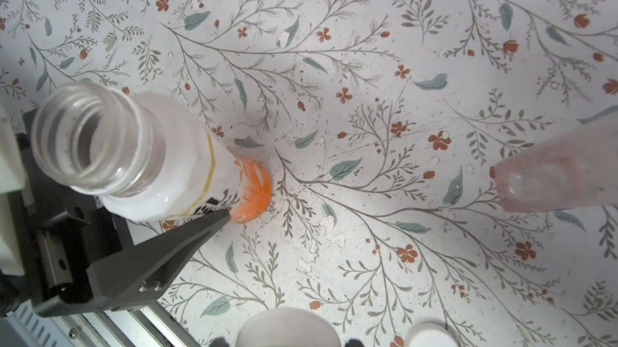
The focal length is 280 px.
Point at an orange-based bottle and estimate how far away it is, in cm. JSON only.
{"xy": [129, 148], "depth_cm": 11.3}
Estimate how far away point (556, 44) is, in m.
0.232
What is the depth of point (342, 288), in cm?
25.3
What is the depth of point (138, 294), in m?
0.166
